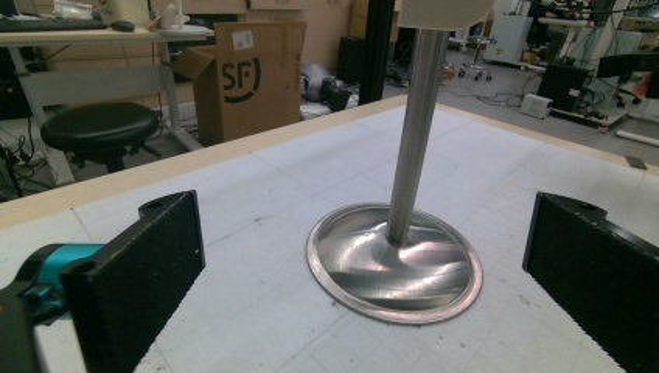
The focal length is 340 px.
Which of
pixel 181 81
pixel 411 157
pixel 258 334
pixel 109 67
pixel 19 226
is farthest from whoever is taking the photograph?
pixel 181 81

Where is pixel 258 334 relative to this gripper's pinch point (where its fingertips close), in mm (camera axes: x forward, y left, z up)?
(103, 55, -88)

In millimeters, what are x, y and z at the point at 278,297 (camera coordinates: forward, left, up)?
(244, 37, -80)

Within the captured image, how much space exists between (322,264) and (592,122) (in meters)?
3.436

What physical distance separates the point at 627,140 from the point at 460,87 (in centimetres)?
154.3

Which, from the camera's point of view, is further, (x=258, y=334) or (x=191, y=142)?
(x=191, y=142)

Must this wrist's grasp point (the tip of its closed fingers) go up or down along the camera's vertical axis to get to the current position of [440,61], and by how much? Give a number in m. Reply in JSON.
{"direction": "up", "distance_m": 0.086}

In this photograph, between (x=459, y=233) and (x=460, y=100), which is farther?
(x=460, y=100)

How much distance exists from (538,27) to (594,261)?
5.589 meters

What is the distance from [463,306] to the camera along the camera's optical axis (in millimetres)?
243

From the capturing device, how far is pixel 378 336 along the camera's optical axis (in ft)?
0.724

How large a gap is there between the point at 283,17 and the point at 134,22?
1713mm

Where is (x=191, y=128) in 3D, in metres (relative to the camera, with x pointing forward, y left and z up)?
(2.137, 0.875, 0.372)

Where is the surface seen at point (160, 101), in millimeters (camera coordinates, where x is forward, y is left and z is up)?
(2292, 1152, 580)

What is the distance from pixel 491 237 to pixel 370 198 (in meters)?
0.125

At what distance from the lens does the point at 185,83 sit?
8.183 feet

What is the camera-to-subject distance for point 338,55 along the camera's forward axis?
3.397 m

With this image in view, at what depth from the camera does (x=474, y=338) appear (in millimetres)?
225

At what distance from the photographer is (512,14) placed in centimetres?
439.3

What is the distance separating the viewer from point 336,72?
3.530 metres

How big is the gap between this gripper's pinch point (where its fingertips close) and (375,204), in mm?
241

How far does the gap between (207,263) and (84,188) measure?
19.0 cm

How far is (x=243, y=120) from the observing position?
1.778m

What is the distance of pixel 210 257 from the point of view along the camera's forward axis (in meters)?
0.274

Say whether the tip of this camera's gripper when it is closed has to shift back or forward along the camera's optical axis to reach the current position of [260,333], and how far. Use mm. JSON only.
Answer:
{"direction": "forward", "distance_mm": 104}

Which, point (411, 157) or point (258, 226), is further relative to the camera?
point (258, 226)

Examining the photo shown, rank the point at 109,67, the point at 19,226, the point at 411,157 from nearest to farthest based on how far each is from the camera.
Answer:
the point at 411,157 → the point at 19,226 → the point at 109,67
